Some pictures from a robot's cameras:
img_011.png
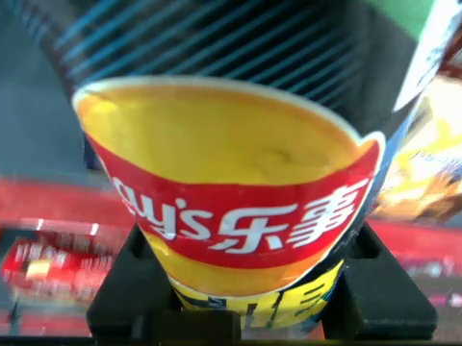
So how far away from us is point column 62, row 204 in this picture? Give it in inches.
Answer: 11.0
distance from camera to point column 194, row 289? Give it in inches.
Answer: 2.8
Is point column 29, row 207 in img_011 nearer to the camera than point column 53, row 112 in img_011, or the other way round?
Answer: point column 29, row 207 in img_011
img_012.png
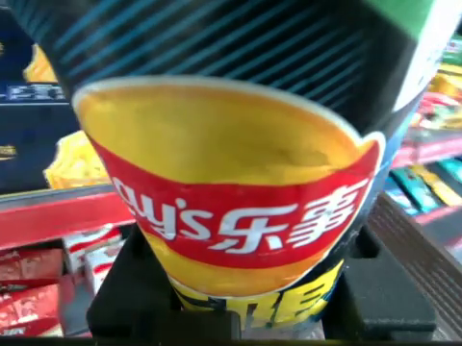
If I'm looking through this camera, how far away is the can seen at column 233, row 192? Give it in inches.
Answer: 1.8
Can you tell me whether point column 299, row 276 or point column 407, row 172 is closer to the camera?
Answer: point column 299, row 276
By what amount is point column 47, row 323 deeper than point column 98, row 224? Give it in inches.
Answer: 6.5
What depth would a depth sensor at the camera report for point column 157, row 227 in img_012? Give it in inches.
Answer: 2.2
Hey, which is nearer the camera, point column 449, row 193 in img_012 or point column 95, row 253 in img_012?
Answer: point column 95, row 253 in img_012
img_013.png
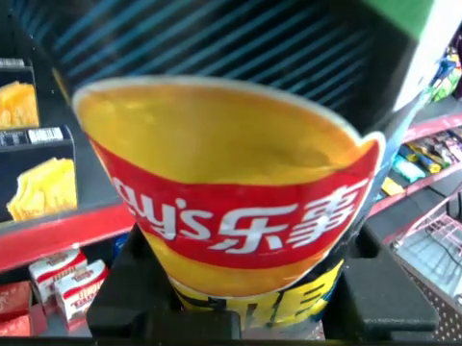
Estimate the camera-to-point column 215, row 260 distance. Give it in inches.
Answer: 2.3
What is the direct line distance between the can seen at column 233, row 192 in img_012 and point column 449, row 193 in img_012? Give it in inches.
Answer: 50.2
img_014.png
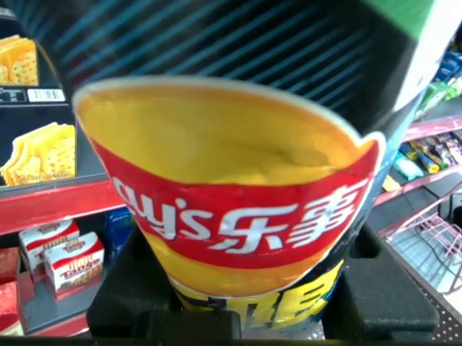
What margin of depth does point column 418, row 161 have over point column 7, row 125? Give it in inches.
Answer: 42.7
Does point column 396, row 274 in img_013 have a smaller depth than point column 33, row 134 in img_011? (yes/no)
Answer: yes
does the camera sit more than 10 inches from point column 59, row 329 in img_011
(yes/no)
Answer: yes
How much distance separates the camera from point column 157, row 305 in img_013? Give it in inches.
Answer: 2.9
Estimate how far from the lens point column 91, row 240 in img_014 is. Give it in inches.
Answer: 23.0
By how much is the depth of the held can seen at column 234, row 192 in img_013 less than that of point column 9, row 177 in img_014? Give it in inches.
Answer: 10.7
